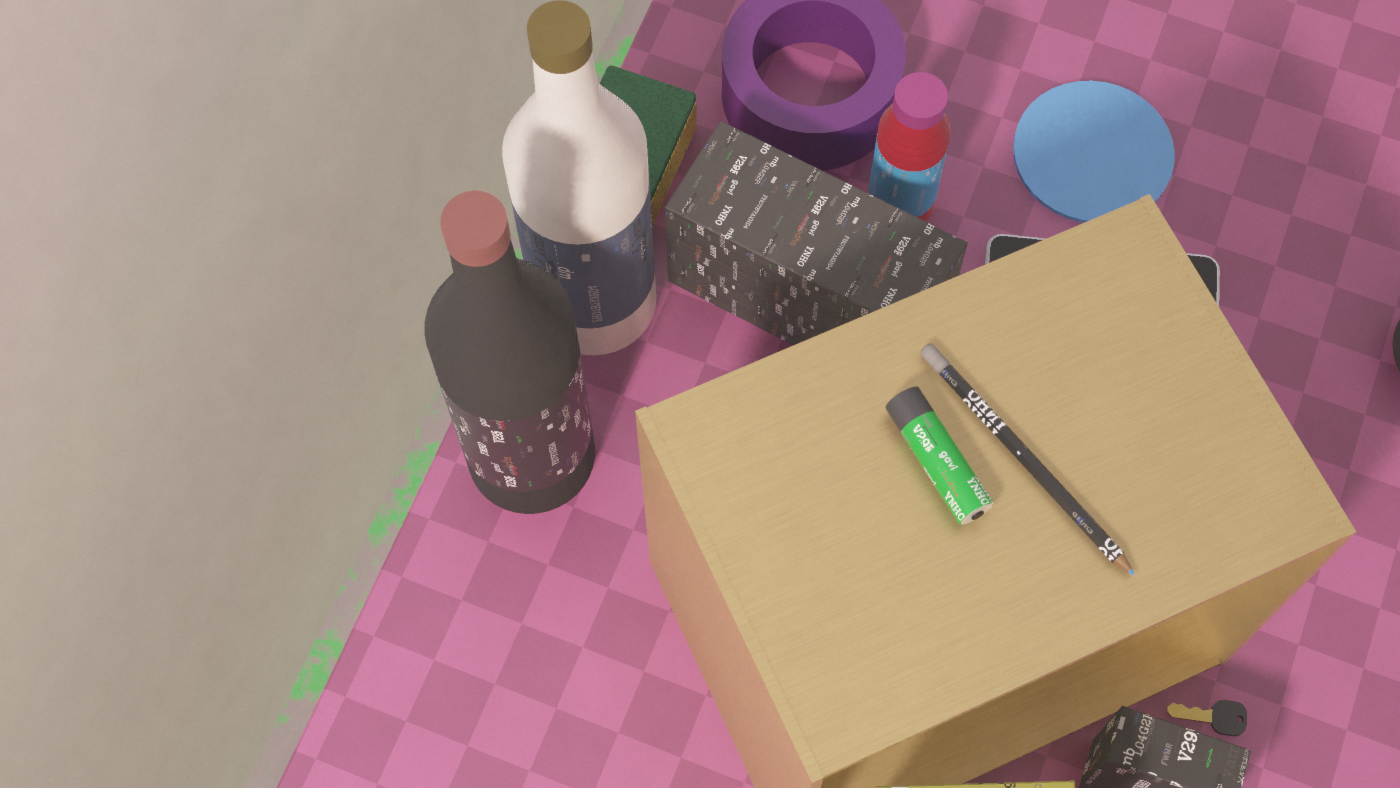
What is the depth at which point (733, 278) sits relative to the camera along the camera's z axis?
3.722 feet

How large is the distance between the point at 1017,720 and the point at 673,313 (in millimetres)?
318

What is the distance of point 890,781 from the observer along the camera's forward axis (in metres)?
1.07

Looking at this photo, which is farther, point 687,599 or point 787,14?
point 787,14

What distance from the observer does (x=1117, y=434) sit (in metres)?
0.90

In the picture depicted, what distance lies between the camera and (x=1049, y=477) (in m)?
0.88

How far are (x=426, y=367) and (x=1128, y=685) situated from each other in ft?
2.95

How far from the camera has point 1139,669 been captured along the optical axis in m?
1.09

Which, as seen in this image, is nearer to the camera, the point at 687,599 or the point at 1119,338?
the point at 1119,338

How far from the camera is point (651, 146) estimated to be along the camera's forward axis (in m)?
1.18

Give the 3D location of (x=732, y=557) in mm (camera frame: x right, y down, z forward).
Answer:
(15, 74, 875)

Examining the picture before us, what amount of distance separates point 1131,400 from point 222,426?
72.2 cm

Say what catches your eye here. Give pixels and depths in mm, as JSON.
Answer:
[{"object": "bottle", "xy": [509, 364], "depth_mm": 949}]

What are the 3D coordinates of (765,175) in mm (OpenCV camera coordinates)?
(37, -125, 1106)

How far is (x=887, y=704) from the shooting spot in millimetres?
850

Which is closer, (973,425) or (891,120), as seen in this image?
(973,425)

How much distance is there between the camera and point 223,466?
4.623 ft

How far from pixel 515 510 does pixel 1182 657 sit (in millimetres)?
391
